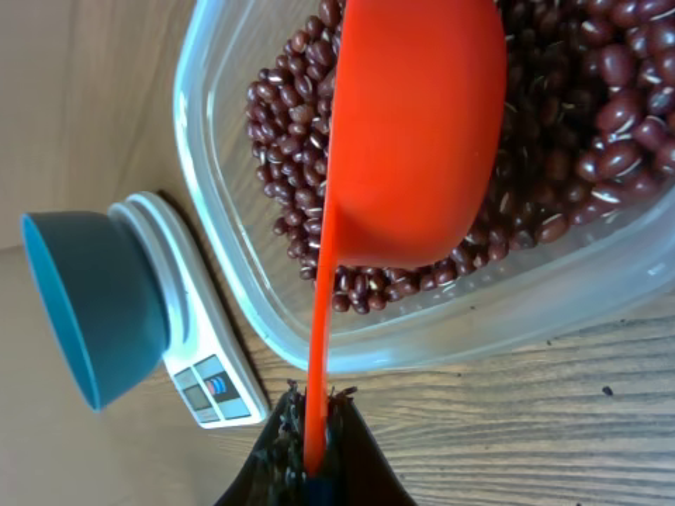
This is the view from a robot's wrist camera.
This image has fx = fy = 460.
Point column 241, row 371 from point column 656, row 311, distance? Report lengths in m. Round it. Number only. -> 0.28
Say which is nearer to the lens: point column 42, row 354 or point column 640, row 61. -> point column 640, row 61
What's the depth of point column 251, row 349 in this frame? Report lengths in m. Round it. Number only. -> 0.35
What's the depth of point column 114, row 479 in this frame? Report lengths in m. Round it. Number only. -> 1.03
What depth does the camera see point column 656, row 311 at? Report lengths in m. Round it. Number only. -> 0.13
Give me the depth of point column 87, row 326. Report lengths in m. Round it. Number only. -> 0.30
